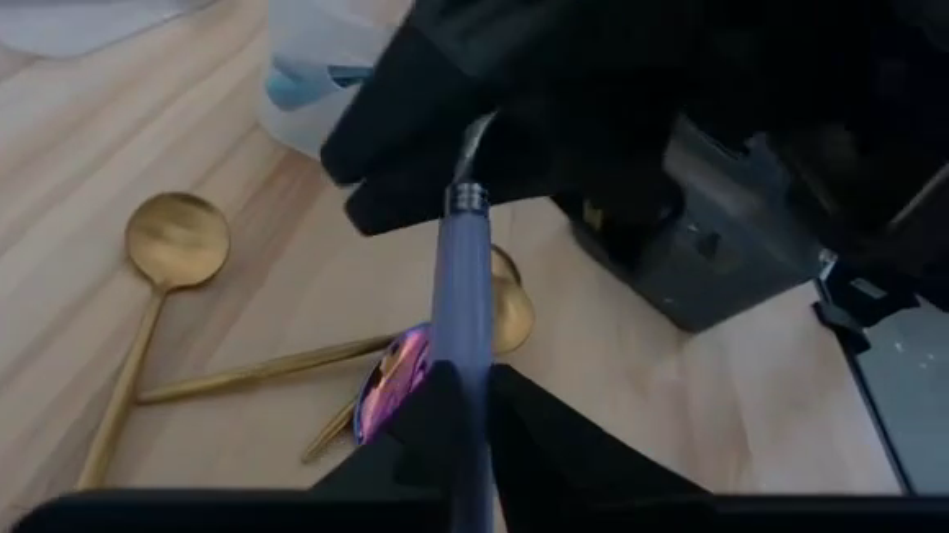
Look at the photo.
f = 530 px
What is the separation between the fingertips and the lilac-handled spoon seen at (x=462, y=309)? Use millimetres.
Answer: 18 mm
